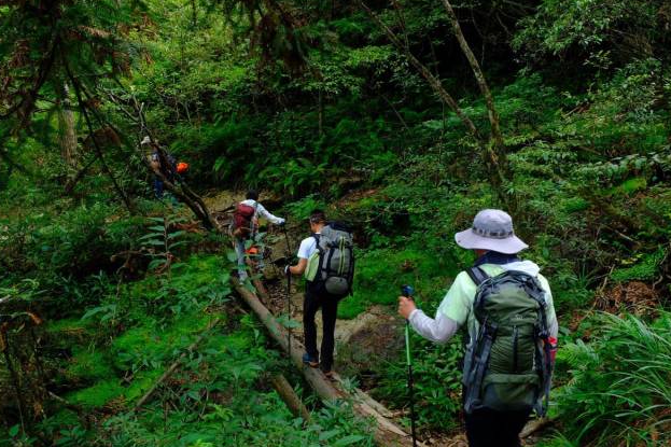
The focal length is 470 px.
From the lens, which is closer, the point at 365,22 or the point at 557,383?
the point at 557,383

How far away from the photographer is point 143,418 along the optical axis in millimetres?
4613

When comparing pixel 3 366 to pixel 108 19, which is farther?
pixel 3 366

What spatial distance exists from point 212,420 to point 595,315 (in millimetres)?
4452

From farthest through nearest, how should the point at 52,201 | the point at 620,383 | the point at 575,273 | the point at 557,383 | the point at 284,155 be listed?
the point at 284,155, the point at 52,201, the point at 575,273, the point at 557,383, the point at 620,383

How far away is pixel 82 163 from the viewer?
493 inches

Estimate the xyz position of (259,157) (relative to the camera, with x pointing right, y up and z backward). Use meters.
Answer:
(-2.31, 1.99, -14.21)

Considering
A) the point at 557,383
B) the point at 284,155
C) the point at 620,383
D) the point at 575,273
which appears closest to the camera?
the point at 620,383

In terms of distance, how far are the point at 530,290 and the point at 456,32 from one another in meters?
5.22

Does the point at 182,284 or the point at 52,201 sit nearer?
the point at 182,284

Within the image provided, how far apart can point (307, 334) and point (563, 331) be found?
121 inches

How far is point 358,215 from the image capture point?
34.8 ft

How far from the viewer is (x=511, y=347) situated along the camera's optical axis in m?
2.92

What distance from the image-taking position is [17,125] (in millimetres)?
4652

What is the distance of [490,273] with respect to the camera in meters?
3.23

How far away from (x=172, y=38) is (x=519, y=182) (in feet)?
41.0

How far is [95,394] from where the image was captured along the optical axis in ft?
21.2

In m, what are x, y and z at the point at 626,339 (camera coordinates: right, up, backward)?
(2.65, -1.06, -4.28)

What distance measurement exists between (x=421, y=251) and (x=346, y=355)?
9.53 ft

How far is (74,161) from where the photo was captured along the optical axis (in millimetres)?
12720

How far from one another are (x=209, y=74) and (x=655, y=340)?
511 inches

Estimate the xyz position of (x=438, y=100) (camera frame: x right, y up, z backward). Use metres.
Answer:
(2.65, 3.14, -12.01)

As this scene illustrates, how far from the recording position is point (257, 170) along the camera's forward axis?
1390 centimetres
